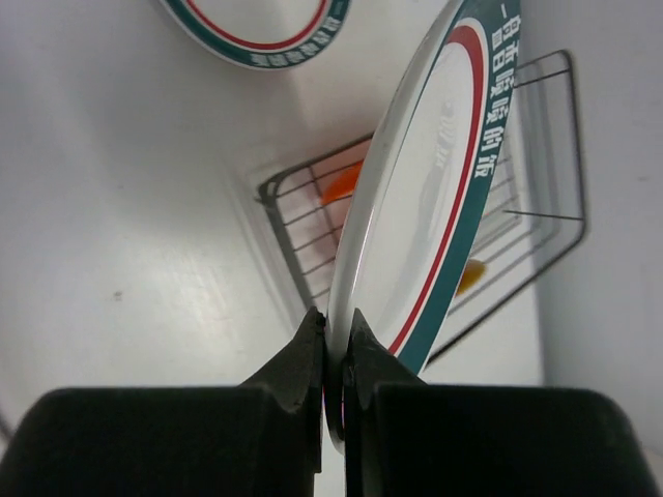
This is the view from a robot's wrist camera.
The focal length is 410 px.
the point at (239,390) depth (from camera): 3 cm.
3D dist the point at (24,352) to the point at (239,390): 41 cm.
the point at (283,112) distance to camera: 42 cm.
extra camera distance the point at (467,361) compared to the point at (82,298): 30 cm.
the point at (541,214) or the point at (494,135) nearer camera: The point at (494,135).
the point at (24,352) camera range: 34 cm.
